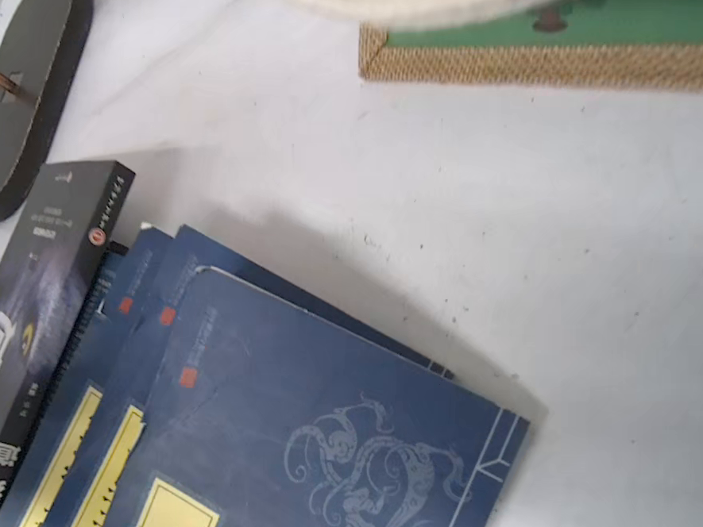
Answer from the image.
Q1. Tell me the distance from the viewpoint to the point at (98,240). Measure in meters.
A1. 0.276 meters.

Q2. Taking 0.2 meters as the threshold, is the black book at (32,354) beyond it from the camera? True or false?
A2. True.

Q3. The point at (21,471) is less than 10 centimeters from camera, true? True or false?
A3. False.

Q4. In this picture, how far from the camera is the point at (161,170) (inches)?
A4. 13.6 inches.

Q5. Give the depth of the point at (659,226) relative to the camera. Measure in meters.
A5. 0.189 meters.

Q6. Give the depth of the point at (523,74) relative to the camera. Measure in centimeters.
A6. 23.1 centimeters.

